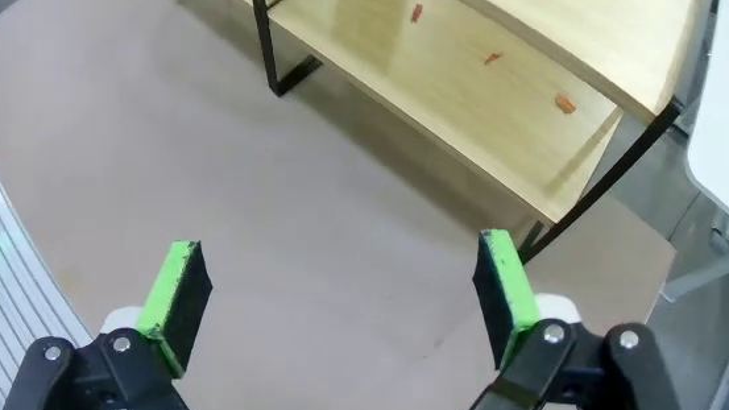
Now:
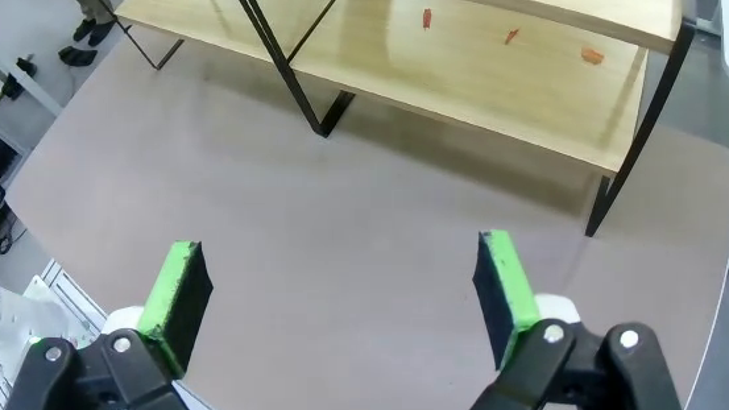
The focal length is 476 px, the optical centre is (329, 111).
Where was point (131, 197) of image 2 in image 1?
[70, 96]
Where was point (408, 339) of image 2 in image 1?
[299, 319]
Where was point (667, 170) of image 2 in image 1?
[599, 237]
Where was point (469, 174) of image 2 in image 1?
[407, 177]
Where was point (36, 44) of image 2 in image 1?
out of view
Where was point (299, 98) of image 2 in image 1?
[266, 49]
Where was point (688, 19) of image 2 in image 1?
[678, 100]
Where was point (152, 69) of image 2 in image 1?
out of view
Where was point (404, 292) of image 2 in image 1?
[308, 271]
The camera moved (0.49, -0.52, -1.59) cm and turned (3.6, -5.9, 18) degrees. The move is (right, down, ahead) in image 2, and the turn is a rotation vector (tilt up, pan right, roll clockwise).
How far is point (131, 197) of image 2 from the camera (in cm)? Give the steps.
Match in image 1: (70, 96)
Lens distortion: too large to triangulate
Estimated depth ≈ 73.8 cm
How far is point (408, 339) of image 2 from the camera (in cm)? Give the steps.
Match in image 1: (299, 319)
Lens distortion: too large to triangulate
Estimated depth ≈ 50.5 cm
